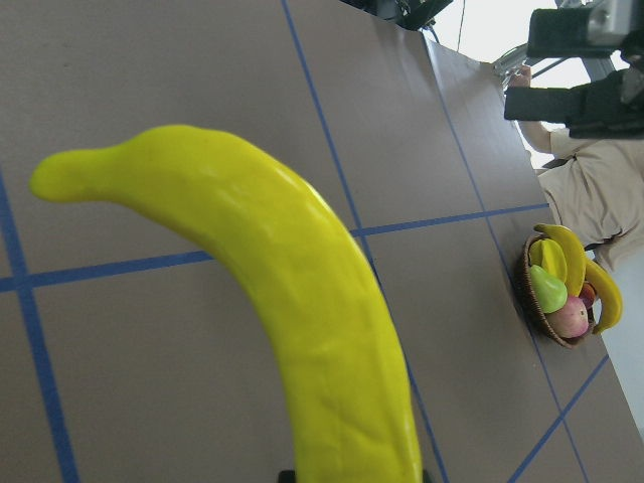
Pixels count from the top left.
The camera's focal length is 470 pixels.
What's the z-distance of the surface at (41,237) from the camera?
a. 346 mm
b. 620 mm
Answer: a
What's the z-distance of the surface at (171,164) from the camera?
a. 70 mm
b. 37 mm
c. 134 mm
d. 19 mm
Answer: c
What's the z-distance of the surface at (240,264) from the camera?
a. 199 mm
b. 132 mm
Answer: b
What's the z-distance of the surface at (4,296) from the camera?
a. 318 mm
b. 1045 mm
c. 577 mm
d. 176 mm
Answer: a
What's the z-distance of the surface at (74,176) from the camera?
a. 152 mm
b. 80 mm
Answer: a
What's the z-distance of the surface at (326,344) from the camera?
a. 126 mm
b. 39 mm
c. 70 mm
Answer: a
